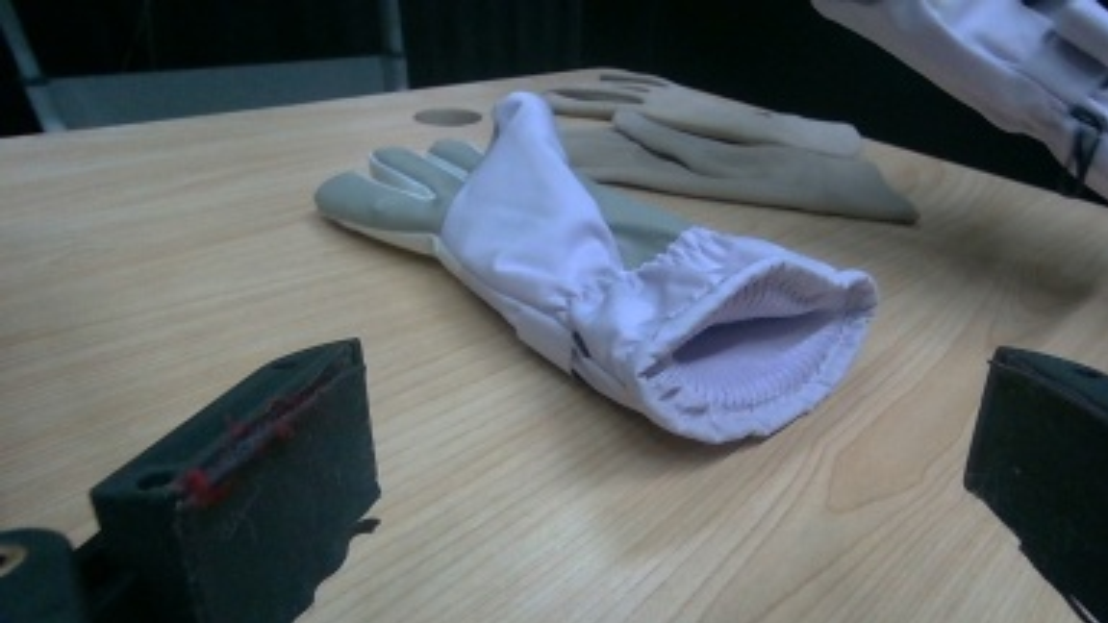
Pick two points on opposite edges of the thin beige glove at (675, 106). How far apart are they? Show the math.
Actual size ~ 22.7 cm
Opposite edges: (565, 88), (858, 136)
Size in pixels = sqrt((858 - 565)**2 + (136 - 88)**2) = 297 px
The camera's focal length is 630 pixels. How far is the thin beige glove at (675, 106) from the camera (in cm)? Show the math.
Depth = focal length * actual size / size in pixels = 630 * 22.7 / 297 = 48.2 cm
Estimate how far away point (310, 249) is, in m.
0.278
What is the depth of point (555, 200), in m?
0.227
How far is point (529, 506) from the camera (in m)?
0.166
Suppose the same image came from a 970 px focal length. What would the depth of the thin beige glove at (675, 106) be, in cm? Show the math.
Depth = focal length * actual size / size in pixels = 970 * 22.7 / 297 = 74.1 cm
